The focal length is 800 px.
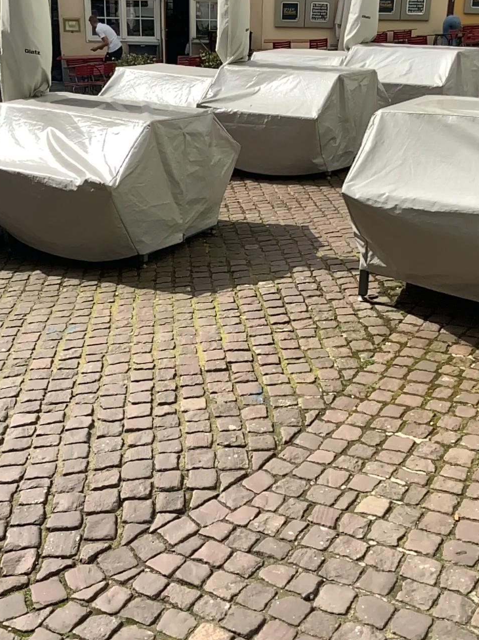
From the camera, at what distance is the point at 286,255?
484 centimetres

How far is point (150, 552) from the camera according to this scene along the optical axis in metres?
2.34

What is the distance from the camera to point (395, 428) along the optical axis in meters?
2.89

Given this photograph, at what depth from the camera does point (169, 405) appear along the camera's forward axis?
3136mm

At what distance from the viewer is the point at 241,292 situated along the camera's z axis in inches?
168

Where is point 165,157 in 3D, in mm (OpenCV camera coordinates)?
(-446, -983, 4818)

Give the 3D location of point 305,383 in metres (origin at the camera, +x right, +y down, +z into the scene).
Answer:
(0.27, 0.26, 3.26)

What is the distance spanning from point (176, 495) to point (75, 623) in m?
0.60

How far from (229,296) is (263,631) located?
7.89 ft

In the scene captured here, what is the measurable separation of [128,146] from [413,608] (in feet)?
11.0

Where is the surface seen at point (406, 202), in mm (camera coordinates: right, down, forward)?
(718, -505, 3432)

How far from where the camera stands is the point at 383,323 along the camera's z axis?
3.78m

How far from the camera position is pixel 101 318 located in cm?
406

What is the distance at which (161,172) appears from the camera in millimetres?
4829

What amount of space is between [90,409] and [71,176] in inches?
75.3

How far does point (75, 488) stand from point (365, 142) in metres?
2.10

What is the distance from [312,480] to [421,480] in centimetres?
35

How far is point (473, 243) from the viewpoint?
11.1 feet
